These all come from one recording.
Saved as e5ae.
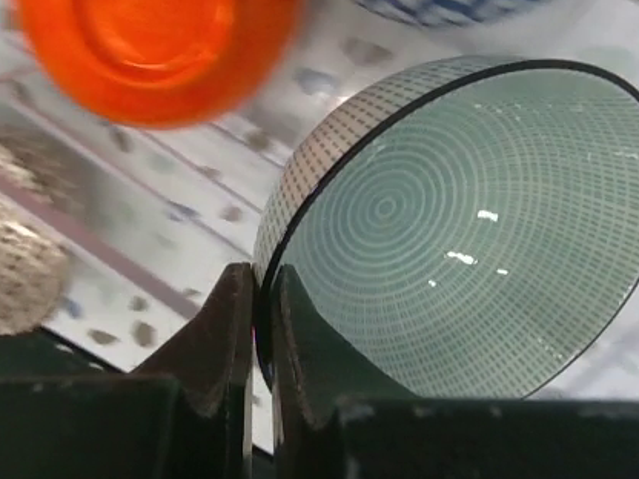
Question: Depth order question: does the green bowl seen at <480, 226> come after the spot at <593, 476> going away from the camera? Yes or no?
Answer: Yes

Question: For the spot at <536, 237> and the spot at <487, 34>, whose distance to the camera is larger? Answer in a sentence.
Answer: The spot at <487, 34> is further.

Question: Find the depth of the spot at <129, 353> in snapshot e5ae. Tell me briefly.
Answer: Maybe 36.9 cm.

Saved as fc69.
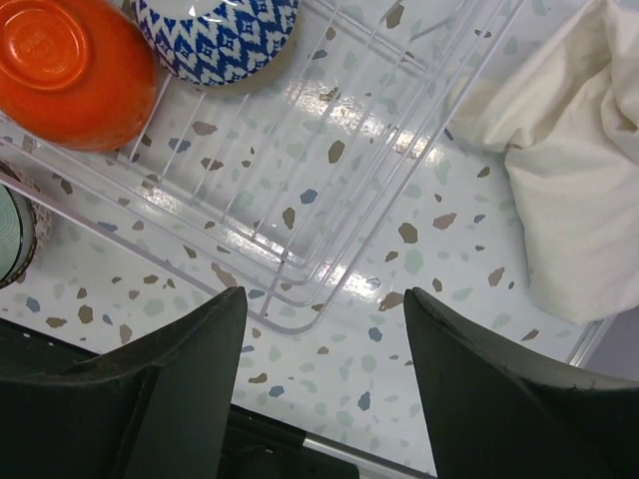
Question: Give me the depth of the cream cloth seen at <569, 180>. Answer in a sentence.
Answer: It's about 29.7 cm away.

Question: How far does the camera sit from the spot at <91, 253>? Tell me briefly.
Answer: 36.0 cm from the camera.

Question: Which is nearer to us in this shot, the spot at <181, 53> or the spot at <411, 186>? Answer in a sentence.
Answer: The nearer one is the spot at <181, 53>.

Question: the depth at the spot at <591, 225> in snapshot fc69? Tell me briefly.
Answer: About 30.6 cm.

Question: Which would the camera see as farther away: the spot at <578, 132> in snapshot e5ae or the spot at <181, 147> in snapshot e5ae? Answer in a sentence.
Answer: The spot at <181, 147> in snapshot e5ae is the farther one.

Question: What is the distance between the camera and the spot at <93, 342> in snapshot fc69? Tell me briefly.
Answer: Close to 37.9 cm.

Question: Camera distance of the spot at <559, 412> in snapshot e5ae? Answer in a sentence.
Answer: The camera is 3.5 cm from the spot at <559, 412> in snapshot e5ae.

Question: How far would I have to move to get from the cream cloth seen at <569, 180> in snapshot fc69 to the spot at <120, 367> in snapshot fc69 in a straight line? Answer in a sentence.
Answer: I get 32.5 cm.

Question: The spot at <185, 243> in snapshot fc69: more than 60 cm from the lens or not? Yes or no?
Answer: No

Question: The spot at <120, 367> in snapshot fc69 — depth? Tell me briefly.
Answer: 7.2 cm, roughly.

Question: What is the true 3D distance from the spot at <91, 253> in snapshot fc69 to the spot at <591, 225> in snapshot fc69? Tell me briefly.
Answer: Just about 43.1 cm.

